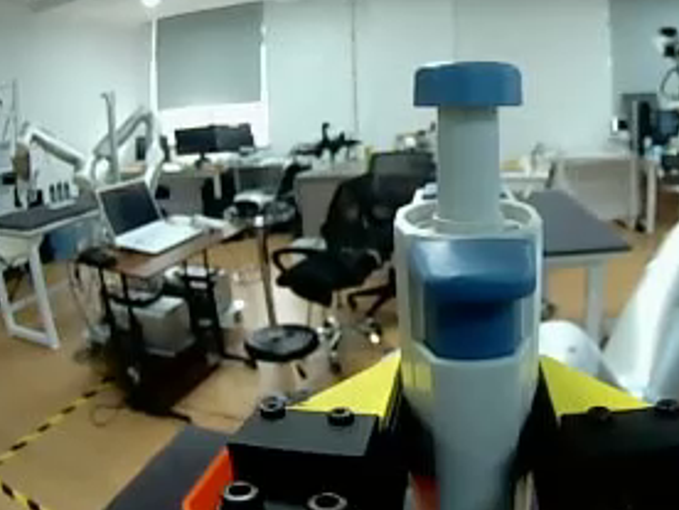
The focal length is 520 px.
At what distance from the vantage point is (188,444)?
81.9 cm

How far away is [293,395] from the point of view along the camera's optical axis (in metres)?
2.358

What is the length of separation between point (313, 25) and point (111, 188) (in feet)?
12.278

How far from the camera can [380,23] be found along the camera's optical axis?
4.903 metres

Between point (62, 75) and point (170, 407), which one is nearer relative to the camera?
point (170, 407)

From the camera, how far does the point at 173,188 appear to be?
5.528m

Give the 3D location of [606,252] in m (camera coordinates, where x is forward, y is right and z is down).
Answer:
(1.624, 0.902, 0.013)

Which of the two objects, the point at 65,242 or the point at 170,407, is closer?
the point at 170,407

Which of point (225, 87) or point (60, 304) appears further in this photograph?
point (225, 87)

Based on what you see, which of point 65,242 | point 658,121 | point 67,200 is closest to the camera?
point 67,200

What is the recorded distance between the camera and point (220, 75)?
5.682 m

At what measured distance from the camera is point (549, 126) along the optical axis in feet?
15.425

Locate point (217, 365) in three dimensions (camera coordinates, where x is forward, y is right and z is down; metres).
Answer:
(2.678, -0.654, 0.589)

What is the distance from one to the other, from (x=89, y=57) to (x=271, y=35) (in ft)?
7.060

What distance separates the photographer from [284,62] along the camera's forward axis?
5421 millimetres

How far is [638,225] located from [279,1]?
4462 millimetres

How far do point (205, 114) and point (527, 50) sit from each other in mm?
3672

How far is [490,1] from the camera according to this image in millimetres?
4543

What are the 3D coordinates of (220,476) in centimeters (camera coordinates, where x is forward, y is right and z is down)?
(62.5, -16.5, 28.6)

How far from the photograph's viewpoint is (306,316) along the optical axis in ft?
10.611

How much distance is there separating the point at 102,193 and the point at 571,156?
405.7 centimetres

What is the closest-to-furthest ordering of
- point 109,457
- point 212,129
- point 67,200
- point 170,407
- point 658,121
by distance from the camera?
point 109,457
point 170,407
point 67,200
point 658,121
point 212,129

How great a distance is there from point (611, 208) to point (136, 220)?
4340mm
